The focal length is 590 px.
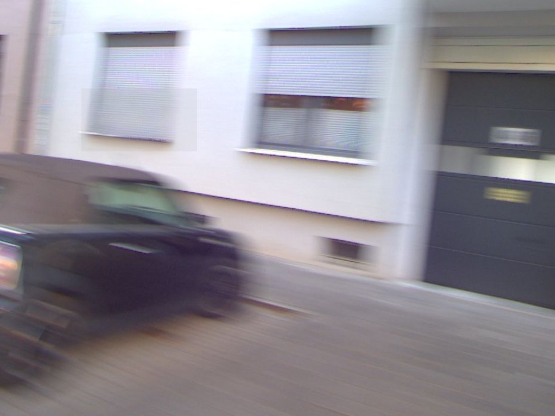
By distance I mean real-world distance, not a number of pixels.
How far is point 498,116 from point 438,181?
120 cm

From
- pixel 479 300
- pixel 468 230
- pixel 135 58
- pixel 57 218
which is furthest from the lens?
pixel 135 58

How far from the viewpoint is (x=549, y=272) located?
7.95 meters

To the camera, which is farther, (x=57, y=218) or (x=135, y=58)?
(x=135, y=58)

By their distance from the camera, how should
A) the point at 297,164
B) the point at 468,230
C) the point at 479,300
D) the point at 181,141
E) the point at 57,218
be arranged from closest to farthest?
the point at 57,218 → the point at 479,300 → the point at 468,230 → the point at 297,164 → the point at 181,141

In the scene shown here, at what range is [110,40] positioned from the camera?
1125 cm

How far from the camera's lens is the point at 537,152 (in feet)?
26.4

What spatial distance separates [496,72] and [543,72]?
1.95 feet

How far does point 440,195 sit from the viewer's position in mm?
8674

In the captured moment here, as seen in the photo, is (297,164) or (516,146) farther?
(297,164)

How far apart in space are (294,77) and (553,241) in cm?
436

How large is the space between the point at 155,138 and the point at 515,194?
609 cm

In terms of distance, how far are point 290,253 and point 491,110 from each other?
3.58 metres

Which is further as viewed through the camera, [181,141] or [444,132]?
[181,141]

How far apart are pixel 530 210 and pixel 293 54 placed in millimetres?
4125

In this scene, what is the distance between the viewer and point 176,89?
1038 centimetres

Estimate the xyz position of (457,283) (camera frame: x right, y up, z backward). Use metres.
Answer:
(2.59, -1.04, -8.55)

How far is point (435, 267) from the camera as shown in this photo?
8.70 meters

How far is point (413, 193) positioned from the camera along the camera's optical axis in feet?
28.2

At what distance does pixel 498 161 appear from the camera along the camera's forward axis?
831 centimetres

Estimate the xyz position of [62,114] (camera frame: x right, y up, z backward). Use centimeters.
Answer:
(-439, 183, -1173)

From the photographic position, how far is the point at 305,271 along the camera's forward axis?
8.58 metres

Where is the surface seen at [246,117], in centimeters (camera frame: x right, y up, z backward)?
(-52, 143, -951)
